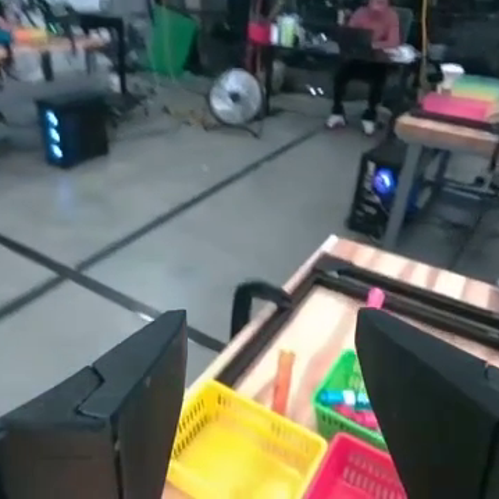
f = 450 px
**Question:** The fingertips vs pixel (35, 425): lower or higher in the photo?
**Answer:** higher

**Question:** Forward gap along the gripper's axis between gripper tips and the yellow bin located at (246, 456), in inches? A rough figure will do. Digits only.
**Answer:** 12

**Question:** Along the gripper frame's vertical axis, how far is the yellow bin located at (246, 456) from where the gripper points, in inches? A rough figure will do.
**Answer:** down: 13

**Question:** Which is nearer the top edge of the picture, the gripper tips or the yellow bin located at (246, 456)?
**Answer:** the gripper tips

